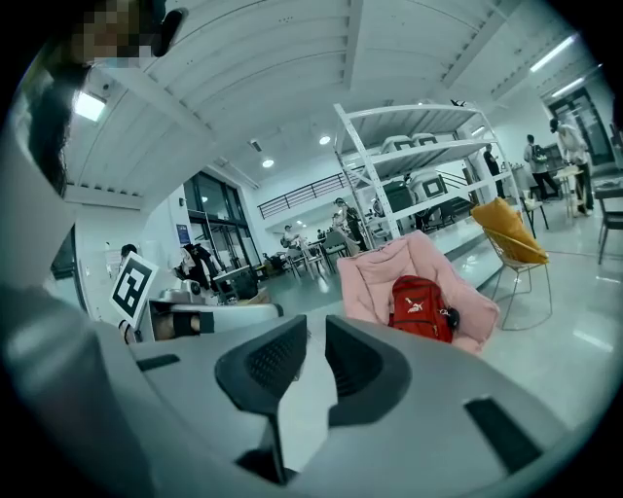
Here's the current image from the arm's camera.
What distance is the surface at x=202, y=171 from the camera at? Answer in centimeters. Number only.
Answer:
403.6
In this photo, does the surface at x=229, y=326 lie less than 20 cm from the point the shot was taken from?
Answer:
yes
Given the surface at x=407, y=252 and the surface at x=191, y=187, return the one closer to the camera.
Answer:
surface at x=407, y=252
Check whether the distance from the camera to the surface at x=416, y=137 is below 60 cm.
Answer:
no
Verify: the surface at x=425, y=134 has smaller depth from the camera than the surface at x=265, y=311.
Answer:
no
